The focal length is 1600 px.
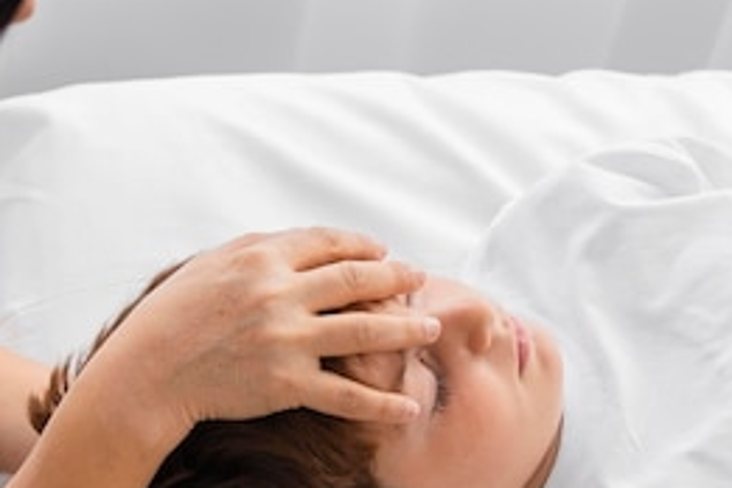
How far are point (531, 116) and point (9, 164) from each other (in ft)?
1.64

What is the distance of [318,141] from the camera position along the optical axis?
4.97 feet

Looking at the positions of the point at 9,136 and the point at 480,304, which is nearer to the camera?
the point at 480,304

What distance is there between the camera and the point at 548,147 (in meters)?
1.55

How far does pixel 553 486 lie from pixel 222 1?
1.10 m

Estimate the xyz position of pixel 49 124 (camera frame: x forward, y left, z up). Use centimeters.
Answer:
(148, 29, 11)

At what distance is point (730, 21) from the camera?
2.19m

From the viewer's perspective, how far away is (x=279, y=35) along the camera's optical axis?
2172 millimetres

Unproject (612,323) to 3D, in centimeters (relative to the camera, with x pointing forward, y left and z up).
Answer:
(131, -20, -7)

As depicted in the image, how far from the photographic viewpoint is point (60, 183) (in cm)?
144

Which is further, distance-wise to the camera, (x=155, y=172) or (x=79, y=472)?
(x=155, y=172)

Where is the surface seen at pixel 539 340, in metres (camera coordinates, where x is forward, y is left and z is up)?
(1.23, -0.13, -0.07)

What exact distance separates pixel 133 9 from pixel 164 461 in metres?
1.13

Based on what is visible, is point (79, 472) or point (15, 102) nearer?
point (79, 472)

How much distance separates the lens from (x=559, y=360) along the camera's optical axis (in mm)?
1243

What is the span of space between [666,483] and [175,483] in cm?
35

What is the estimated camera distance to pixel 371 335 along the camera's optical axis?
1.01 metres

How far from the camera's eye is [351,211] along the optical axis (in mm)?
1453

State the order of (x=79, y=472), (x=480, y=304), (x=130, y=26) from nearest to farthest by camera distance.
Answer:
(x=79, y=472)
(x=480, y=304)
(x=130, y=26)

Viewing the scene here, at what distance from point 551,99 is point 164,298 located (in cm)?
68

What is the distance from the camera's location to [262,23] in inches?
85.1

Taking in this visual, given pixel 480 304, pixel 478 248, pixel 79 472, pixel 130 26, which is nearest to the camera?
pixel 79 472

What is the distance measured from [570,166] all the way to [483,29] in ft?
2.84
